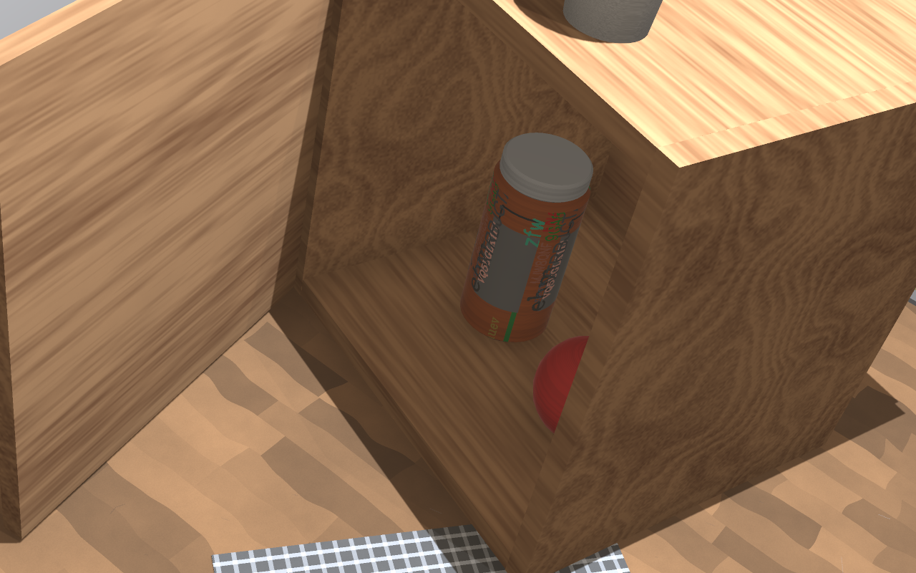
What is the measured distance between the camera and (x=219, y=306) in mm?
852

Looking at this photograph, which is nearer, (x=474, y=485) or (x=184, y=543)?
(x=184, y=543)

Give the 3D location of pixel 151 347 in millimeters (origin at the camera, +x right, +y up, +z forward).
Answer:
(-193, -38, 787)

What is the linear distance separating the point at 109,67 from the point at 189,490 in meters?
0.31

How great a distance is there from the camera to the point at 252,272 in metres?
0.88

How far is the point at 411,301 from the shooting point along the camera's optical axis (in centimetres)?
95.1

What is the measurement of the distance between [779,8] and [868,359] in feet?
0.93

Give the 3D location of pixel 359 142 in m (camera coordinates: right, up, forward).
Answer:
(-0.070, 0.101, 0.884)

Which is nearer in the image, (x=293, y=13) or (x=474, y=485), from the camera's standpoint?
(x=293, y=13)

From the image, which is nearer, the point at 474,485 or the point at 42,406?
the point at 42,406

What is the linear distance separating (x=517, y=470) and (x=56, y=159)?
0.38m

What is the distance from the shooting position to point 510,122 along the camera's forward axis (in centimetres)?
96.4

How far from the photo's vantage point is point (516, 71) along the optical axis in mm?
929

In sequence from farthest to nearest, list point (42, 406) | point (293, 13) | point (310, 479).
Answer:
point (310, 479)
point (293, 13)
point (42, 406)

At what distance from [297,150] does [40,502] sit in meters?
0.28

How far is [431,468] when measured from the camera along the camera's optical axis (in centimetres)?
85.1

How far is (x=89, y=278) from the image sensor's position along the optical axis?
682 millimetres

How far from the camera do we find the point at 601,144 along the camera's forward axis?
1.05m

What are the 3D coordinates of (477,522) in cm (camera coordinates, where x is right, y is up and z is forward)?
(1.3, -15.4, 81.8)

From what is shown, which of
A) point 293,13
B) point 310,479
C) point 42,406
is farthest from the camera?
point 310,479

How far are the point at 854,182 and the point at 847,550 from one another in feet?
1.01

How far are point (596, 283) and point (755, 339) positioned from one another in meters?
0.27

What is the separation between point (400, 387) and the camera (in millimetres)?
882
